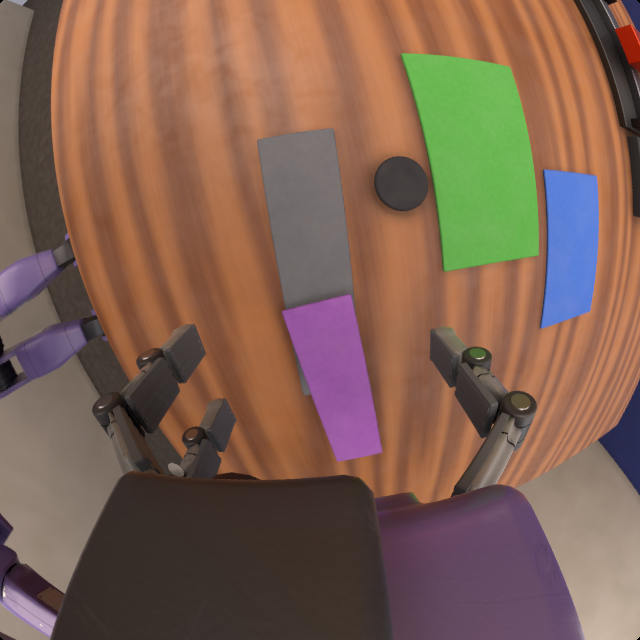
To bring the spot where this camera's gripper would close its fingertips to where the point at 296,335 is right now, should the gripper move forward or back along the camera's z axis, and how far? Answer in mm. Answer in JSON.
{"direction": "forward", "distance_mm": 84}

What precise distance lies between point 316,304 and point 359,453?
208 millimetres

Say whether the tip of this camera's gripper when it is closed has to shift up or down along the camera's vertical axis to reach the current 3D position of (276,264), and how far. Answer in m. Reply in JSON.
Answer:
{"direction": "up", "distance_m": 0.070}

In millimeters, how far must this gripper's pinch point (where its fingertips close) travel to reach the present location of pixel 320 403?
135

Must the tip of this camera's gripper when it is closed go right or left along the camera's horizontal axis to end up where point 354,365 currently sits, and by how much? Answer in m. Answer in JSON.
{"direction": "right", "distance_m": 0.033}

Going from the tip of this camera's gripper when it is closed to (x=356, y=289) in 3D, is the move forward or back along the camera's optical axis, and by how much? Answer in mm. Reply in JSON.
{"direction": "forward", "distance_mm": 76}

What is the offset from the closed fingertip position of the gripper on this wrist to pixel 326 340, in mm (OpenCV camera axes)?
(6, -6, 87)

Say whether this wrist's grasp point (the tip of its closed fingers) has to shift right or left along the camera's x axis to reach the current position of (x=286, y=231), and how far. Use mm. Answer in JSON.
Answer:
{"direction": "left", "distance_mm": 26}

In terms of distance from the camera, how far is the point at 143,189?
7.28 inches

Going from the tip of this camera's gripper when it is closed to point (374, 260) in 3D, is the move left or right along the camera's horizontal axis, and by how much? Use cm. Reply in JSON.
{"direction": "right", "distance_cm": 4.5}

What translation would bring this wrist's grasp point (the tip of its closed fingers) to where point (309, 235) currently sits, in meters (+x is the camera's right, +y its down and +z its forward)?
(-0.008, -0.091, 0.054)

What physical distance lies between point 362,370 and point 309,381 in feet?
0.172

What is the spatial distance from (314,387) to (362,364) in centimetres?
5.3

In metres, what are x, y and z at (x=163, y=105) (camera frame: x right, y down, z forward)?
(-0.135, -0.185, 0.154)

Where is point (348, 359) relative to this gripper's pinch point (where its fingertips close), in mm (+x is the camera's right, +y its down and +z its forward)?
(27, 12, 97)

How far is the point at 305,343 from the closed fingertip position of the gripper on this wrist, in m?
0.089

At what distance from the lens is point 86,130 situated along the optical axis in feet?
0.492

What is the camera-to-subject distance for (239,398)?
276mm

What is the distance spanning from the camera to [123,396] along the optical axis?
3.41 inches

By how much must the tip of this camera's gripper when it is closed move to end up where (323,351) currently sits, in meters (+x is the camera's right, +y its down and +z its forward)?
(0.003, 0.004, 0.092)
